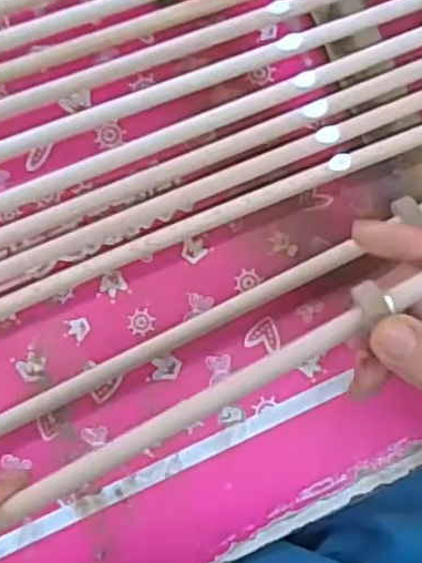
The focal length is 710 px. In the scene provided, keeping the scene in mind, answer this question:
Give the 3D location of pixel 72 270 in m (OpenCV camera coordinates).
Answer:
(-0.071, -0.007, 0.390)

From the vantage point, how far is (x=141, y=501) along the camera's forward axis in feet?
1.28

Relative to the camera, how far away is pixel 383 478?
14.89 inches

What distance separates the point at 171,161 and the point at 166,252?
0.05m

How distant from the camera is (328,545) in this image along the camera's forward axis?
411mm

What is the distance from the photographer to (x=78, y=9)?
401 millimetres

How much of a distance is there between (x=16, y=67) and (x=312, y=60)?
0.539 ft

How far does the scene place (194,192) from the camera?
1.290 ft

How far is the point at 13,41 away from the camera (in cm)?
40.5

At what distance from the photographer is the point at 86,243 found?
39.6 centimetres

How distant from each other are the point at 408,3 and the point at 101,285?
230 mm

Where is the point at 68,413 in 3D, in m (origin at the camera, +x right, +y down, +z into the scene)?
(-0.073, 0.069, 0.394)

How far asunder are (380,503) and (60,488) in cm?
19.3

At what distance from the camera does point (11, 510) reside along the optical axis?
30.3 centimetres

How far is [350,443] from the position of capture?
382 mm

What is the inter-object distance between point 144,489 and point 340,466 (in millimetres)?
105

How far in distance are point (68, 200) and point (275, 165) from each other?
0.375 feet

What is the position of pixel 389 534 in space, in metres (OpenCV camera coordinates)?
(0.103, 0.144, 0.403)
